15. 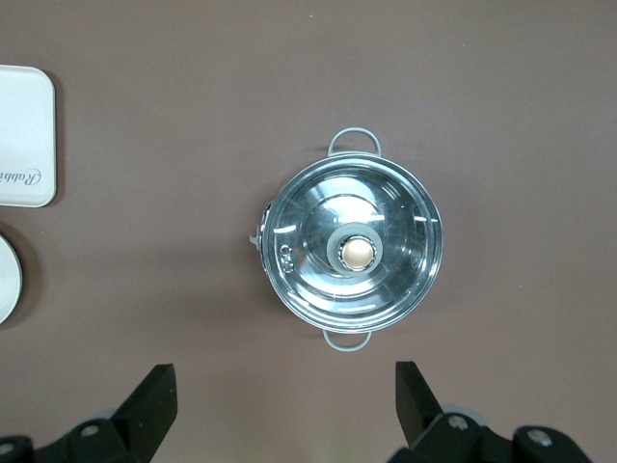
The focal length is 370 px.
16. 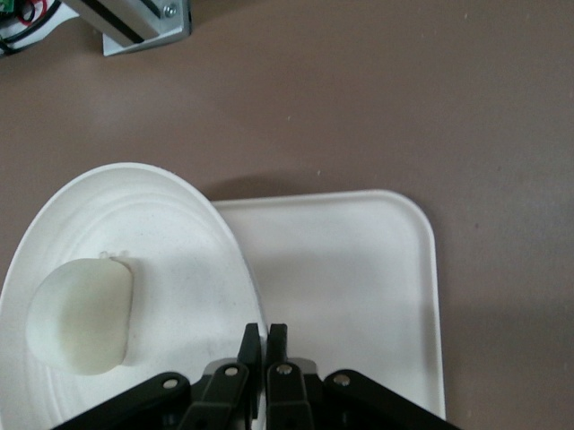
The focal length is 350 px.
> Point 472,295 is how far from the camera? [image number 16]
Around 8.3 inches.
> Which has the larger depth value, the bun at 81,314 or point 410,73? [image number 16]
The more distant is point 410,73.
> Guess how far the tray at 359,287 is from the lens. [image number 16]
Its depth is about 8.8 inches.
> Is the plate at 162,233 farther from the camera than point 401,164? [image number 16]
No.
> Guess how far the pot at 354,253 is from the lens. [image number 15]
17.5 inches, roughly.
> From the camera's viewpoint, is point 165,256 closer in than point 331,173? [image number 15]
No.
